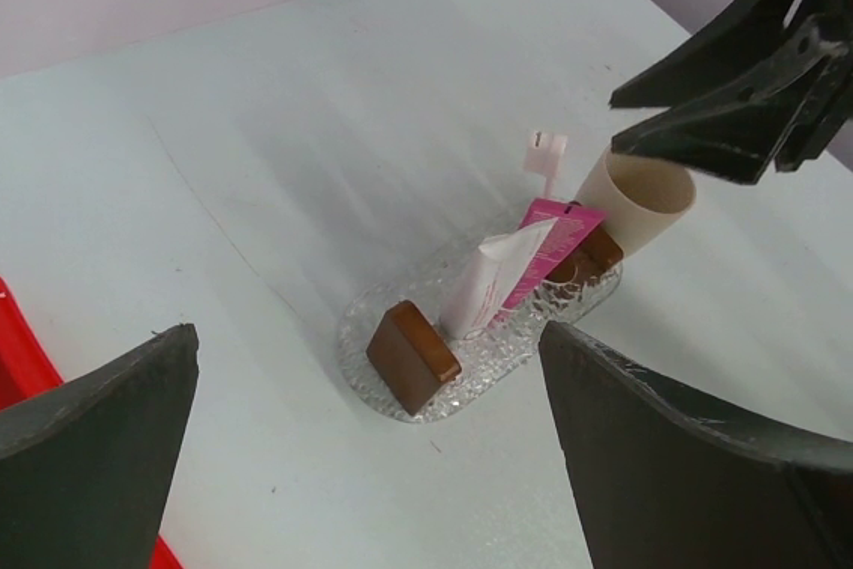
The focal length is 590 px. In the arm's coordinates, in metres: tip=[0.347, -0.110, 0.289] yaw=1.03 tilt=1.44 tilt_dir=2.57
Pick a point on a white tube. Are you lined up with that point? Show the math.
White tube: pixel (500, 262)
Going straight down, the gripper lands at: (300, 511)
Gap right in the image ≈ 0.096 m
Gap up in the image ≈ 0.109 m
Image right, in the arm's axes = (cos(yaw), sin(yaw)) = (cos(1.03), sin(1.03)) = (0.515, 0.857)
Image up, in the arm's axes = (-sin(yaw), cos(yaw)) = (-0.857, 0.515)
Move = gap right · image right + gap up · image up = 0.096 · (0.515, 0.857) + 0.109 · (-0.857, 0.515) = (-0.044, 0.138) m
New position = tip + move = (0.347, -0.110) + (-0.044, 0.138) = (0.303, 0.028) m
Distance to move = √((-0.044)² + 0.138²) = 0.145 m
Lined up (within 0.02 m)? 0.145 ≥ 0.02, so no
